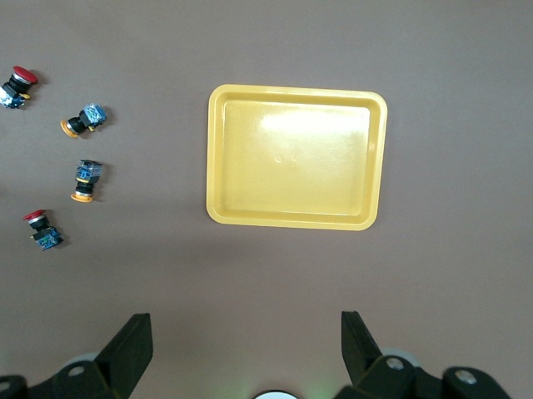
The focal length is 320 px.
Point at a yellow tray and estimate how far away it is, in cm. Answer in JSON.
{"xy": [295, 154], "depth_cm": 63.9}
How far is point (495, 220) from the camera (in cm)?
64.9
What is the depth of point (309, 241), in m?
0.664
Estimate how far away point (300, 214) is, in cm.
65.4
